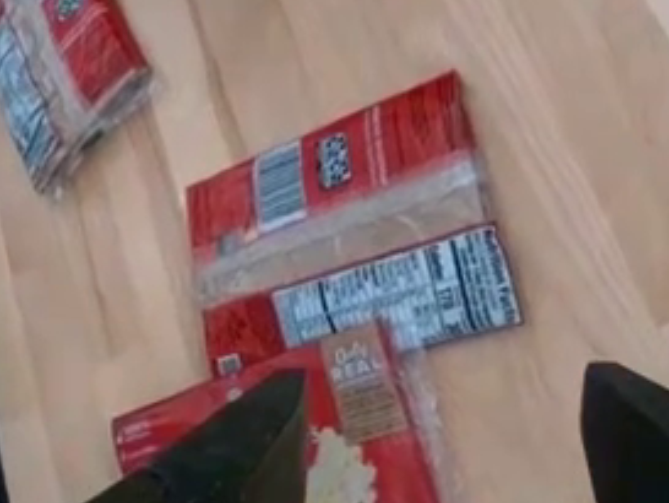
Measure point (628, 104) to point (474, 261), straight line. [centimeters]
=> Approx. 8.1 centimeters
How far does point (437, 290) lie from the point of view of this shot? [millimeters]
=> Approx. 308 millimeters
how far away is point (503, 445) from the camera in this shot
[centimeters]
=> Approx. 29.8 centimeters
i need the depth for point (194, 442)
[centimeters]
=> Approx. 7.9 centimeters
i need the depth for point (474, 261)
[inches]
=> Approx. 11.9 inches
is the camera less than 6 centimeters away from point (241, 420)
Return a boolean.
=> False
